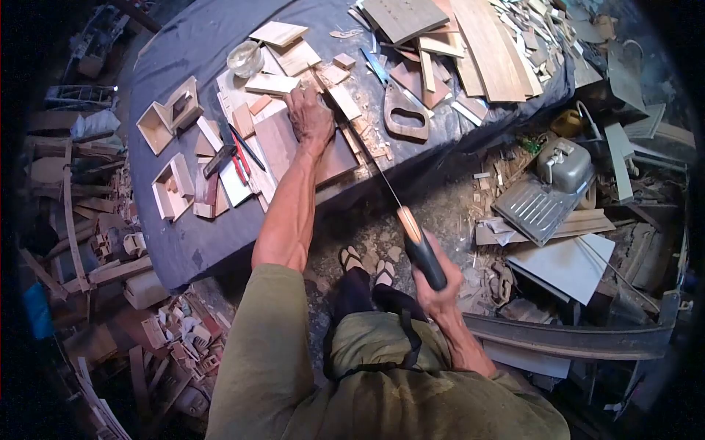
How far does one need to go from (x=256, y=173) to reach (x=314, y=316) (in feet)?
3.618

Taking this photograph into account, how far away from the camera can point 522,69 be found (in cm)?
42.0

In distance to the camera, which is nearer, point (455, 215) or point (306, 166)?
point (306, 166)

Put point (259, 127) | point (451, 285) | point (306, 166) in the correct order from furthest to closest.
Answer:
1. point (259, 127)
2. point (306, 166)
3. point (451, 285)

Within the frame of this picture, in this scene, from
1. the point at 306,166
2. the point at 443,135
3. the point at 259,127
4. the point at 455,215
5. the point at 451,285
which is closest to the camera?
the point at 451,285

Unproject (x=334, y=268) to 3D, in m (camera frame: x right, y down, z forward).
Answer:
(-0.150, 0.288, 1.273)

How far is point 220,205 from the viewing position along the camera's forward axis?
457 mm

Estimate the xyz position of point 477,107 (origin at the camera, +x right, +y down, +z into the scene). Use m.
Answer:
(0.290, -0.277, 0.457)

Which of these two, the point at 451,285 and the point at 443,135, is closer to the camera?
the point at 451,285

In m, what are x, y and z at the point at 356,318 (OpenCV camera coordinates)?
(-0.011, 0.269, 0.564)

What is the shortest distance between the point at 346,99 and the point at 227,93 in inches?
12.38

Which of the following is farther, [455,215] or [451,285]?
[455,215]

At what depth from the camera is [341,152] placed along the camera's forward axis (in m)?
0.421

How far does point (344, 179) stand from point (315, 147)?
0.398 ft

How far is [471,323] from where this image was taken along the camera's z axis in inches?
45.36

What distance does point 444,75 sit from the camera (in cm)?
44.2

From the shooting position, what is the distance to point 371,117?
1.517 feet

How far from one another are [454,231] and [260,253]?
1.220 meters

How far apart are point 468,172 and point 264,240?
1.285m

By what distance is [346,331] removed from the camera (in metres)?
0.528

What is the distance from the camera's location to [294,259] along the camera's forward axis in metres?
0.265

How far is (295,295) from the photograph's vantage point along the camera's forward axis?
0.215 m

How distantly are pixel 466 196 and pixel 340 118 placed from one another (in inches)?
42.01
